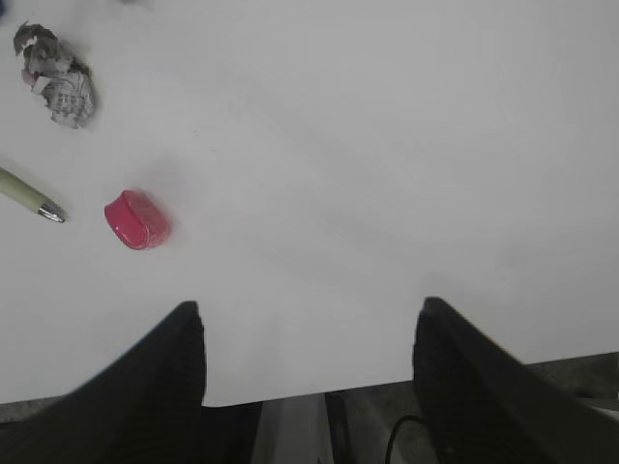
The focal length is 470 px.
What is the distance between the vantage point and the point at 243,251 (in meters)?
0.33

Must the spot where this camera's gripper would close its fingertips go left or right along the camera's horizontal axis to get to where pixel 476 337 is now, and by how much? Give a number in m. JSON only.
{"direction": "right", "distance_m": 0.034}

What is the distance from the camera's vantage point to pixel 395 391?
109.1 centimetres

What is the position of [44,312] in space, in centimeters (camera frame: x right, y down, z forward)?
(-18.8, 7.0, 33.7)

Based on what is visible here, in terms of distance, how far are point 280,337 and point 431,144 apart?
16.9 centimetres

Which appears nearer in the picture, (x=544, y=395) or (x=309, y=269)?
(x=544, y=395)

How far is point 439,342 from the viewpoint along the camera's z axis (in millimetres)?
100

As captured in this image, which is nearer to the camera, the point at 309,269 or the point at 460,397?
the point at 460,397

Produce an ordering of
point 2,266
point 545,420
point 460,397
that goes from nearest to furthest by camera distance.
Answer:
point 545,420 → point 460,397 → point 2,266

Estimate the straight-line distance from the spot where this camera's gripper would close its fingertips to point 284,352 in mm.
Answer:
226

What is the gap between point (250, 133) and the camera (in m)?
0.32

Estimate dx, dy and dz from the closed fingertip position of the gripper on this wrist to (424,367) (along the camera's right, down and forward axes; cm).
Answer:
(2.7, 1.0, -1.1)

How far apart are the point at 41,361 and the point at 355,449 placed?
81.4cm

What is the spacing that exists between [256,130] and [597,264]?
0.24 metres

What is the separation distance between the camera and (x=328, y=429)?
2.986 feet

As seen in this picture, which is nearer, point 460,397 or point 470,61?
point 460,397

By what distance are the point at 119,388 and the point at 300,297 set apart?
25.4 centimetres

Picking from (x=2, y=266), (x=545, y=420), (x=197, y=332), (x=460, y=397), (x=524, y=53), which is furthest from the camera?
(x=2, y=266)

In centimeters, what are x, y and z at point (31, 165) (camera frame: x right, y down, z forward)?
(-19.1, -3.3, 32.6)

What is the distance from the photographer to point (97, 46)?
0.32 m

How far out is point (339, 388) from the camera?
0.34 metres

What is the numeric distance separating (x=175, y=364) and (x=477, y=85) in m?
0.28

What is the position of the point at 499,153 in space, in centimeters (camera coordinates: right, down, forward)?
(12.4, -4.0, 31.4)

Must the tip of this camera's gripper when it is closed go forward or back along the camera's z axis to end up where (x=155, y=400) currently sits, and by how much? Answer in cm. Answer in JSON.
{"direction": "back", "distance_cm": 3.6}

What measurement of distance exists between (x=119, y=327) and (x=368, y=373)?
17.8cm

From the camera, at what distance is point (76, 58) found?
317 millimetres

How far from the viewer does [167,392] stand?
0.09 m
